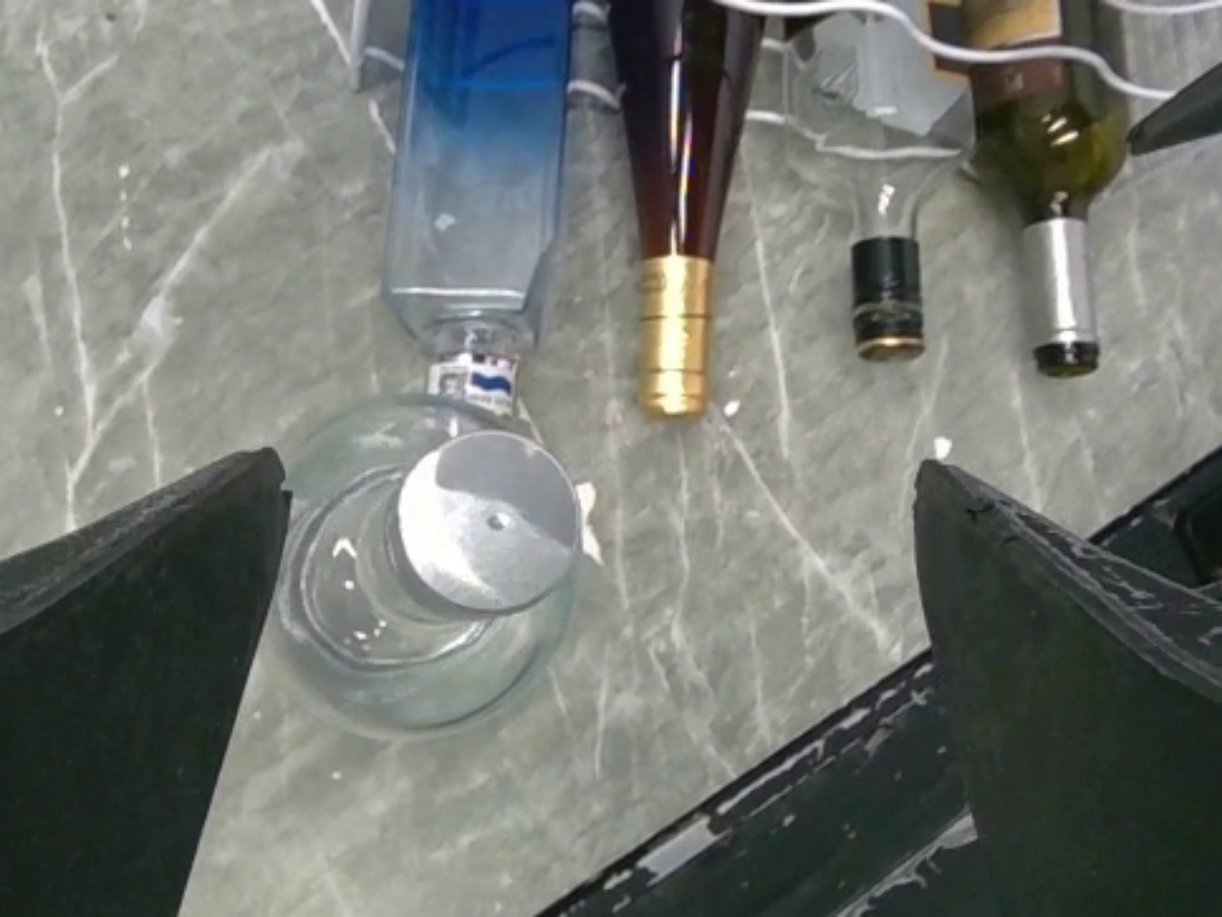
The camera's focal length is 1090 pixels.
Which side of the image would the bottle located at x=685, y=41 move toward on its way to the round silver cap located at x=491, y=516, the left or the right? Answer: left
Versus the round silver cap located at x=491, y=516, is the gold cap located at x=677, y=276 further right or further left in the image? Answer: right
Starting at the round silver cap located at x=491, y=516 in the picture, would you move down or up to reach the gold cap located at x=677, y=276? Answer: up
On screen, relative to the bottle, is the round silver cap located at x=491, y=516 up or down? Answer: down
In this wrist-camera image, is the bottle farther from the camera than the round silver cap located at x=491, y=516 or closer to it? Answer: farther
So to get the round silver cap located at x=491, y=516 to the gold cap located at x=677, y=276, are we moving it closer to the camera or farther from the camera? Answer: farther
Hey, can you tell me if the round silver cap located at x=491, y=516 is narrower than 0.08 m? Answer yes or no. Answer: yes
